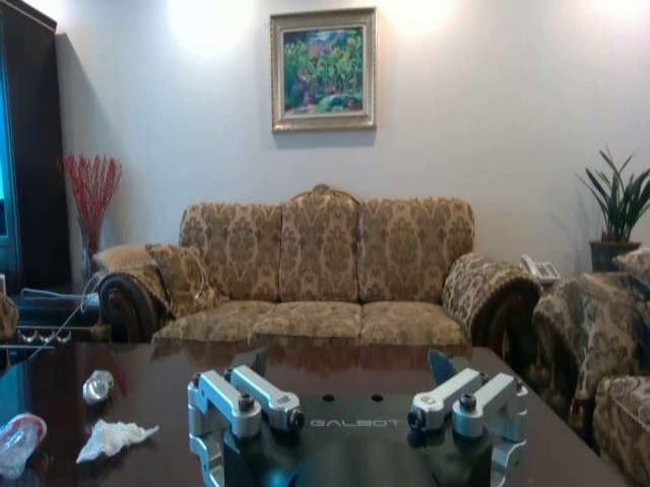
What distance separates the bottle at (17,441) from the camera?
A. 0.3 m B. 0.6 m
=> B.
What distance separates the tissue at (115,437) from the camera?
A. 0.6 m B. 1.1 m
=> A.
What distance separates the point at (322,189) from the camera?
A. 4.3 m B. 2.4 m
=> B.
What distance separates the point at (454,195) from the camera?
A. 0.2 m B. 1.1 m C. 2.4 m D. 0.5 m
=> C.
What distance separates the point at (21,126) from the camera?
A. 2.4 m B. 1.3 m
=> A.
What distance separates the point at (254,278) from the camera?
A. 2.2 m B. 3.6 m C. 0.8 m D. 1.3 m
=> A.
